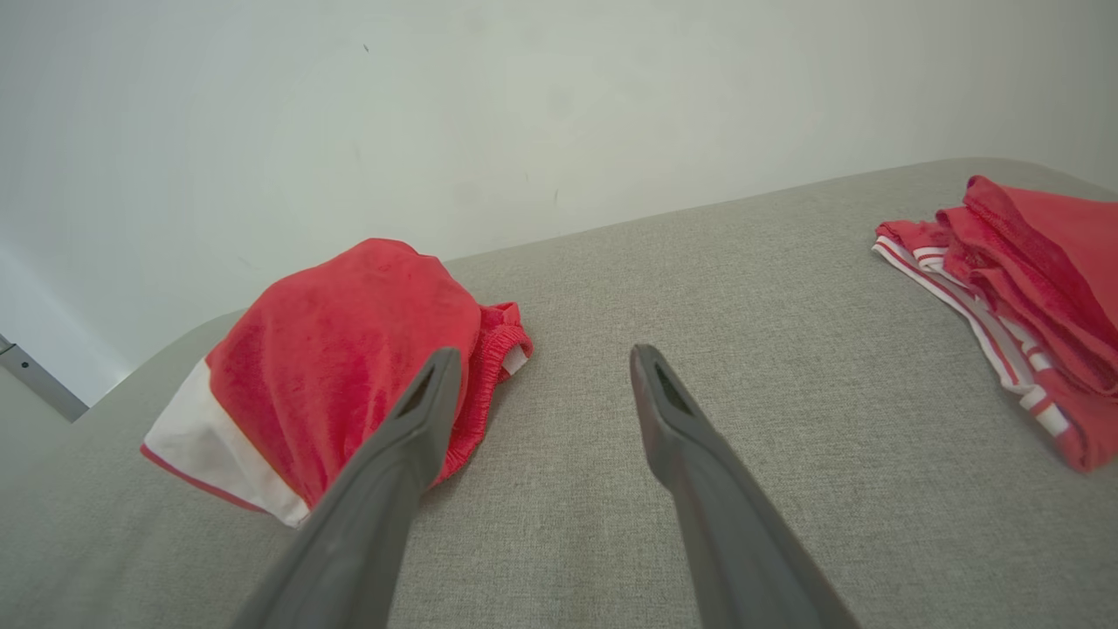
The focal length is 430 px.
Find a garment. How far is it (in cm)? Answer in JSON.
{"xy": [277, 407], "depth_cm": 19.6}
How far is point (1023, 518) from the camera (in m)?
0.146
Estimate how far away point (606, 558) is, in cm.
18.1
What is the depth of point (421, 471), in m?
0.084
